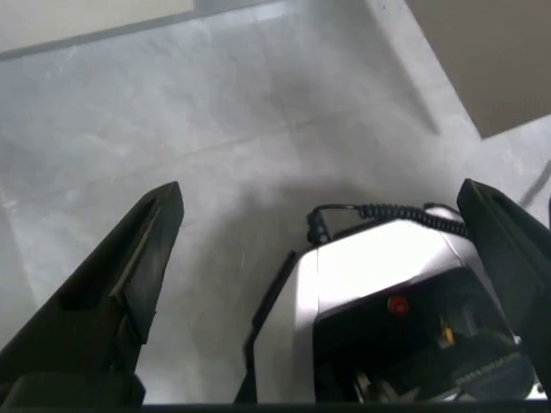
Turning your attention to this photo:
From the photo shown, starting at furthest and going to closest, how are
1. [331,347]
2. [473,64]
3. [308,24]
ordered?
[308,24], [473,64], [331,347]

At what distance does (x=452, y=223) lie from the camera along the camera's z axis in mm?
533

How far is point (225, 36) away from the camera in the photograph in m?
0.784

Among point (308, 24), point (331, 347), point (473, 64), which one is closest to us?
point (331, 347)

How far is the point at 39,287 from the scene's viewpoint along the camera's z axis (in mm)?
702

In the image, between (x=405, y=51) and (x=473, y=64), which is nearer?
(x=473, y=64)

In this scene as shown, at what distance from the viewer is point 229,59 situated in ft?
2.565

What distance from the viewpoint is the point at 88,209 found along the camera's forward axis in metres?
0.726

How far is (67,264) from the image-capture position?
71.0 centimetres

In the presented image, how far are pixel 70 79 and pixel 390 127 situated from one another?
65.9 centimetres

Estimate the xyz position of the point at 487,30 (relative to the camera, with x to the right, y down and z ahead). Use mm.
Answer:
(351, -292, 596)

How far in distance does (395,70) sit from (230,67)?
36.6 centimetres

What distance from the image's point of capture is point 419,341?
0.520 m

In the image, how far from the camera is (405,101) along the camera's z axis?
819 mm

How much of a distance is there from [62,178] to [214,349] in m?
0.440

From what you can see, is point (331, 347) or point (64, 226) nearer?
point (331, 347)

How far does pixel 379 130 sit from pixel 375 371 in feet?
1.654

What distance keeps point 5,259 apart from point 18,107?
28.9 cm

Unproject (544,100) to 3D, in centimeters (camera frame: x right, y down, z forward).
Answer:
(42.4, -16.8, 56.0)

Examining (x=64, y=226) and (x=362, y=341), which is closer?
(x=362, y=341)

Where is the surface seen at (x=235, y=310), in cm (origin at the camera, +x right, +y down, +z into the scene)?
(-7.8, 20.8, 74.3)

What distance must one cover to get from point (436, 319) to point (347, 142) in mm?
411

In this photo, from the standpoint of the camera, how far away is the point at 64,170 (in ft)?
2.384
